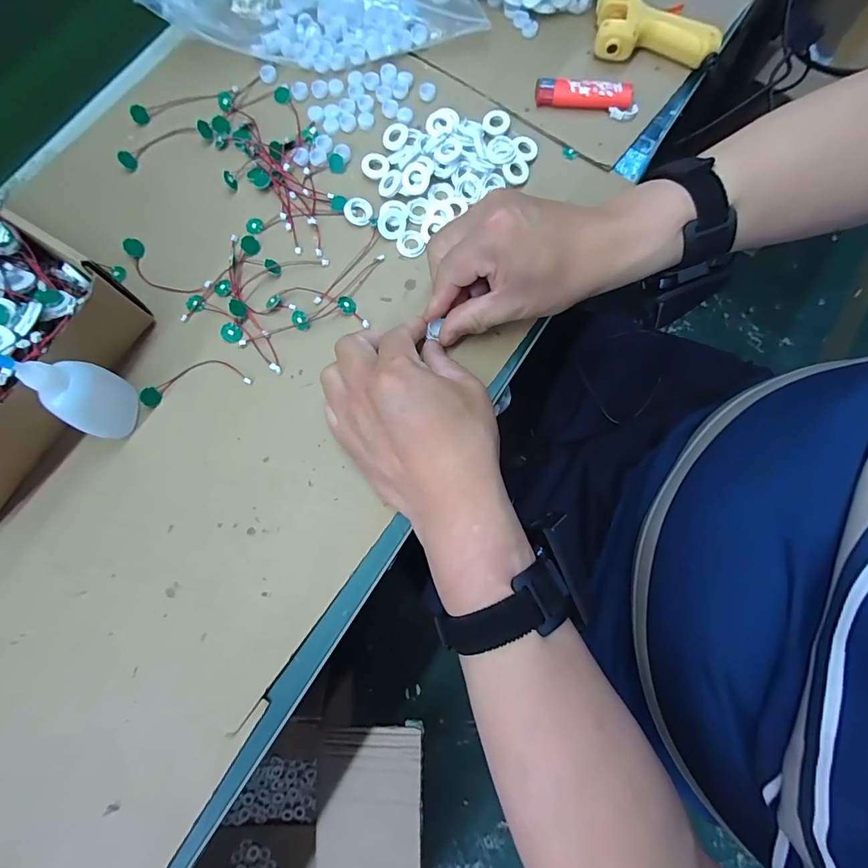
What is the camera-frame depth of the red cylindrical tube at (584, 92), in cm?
38.3
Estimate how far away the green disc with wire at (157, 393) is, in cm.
32.9
